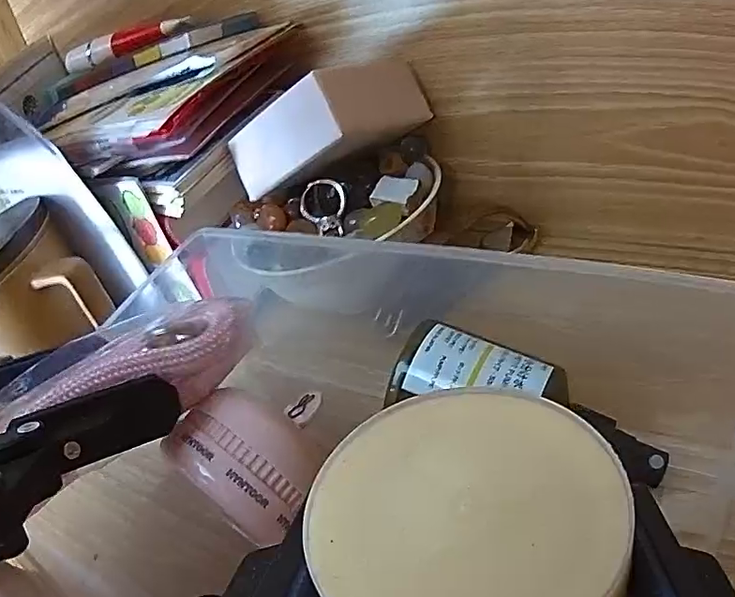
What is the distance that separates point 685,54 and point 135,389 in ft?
0.79

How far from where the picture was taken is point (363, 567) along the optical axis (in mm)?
80

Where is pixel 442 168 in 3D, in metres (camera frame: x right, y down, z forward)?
(0.039, -0.071, 0.308)

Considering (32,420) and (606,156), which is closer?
(32,420)

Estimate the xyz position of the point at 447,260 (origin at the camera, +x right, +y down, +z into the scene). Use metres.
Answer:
(0.026, -0.012, 0.186)

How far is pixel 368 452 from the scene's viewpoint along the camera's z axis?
3.85 inches

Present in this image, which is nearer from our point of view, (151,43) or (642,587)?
(642,587)

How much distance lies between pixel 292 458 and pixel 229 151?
7.01 inches

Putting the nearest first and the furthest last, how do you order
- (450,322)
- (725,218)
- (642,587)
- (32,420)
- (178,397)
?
(642,587) < (32,420) < (178,397) < (450,322) < (725,218)

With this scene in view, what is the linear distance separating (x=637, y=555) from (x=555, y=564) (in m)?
0.02

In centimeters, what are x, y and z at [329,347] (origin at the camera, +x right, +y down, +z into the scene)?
(-1.9, 2.4, 28.5)

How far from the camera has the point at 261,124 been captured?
0.26 metres

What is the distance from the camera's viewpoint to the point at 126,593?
213 mm

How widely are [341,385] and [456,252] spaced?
10.4 centimetres

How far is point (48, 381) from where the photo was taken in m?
0.16

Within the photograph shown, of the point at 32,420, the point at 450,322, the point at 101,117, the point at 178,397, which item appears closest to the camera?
the point at 32,420

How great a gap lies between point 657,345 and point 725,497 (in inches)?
2.33

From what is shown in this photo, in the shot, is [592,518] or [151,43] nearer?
[592,518]

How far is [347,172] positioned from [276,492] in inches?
6.54

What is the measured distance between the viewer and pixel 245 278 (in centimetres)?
27.7

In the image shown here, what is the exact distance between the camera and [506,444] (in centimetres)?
9.2

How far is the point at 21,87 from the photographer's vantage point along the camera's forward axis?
1.190 feet

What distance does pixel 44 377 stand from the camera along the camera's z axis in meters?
0.17
